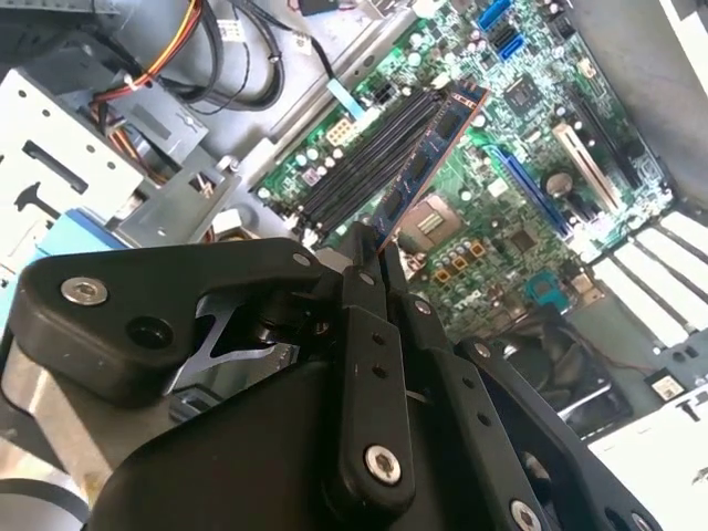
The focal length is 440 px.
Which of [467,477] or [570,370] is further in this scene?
[570,370]

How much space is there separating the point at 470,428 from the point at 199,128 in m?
0.26

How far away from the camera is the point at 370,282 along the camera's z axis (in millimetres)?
121

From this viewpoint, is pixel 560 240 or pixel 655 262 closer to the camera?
pixel 655 262

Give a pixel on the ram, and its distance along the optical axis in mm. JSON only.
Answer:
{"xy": [426, 155], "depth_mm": 144}

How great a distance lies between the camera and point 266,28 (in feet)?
0.94

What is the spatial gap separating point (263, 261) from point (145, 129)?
0.23m

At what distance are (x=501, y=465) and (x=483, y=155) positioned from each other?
0.965 feet

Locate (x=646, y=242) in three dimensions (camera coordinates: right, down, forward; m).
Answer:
(0.236, -0.018, 0.349)

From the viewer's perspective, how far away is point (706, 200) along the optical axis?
31.6 cm

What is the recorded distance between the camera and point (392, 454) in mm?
65

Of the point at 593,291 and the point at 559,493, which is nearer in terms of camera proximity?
the point at 559,493

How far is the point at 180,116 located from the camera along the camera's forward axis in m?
0.28

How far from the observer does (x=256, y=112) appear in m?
0.33

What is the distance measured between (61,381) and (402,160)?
28.9cm

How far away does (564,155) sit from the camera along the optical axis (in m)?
0.33

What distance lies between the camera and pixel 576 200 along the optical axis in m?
0.34

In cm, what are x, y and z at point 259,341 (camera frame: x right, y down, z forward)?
(-2.2, 1.8, 10.5)
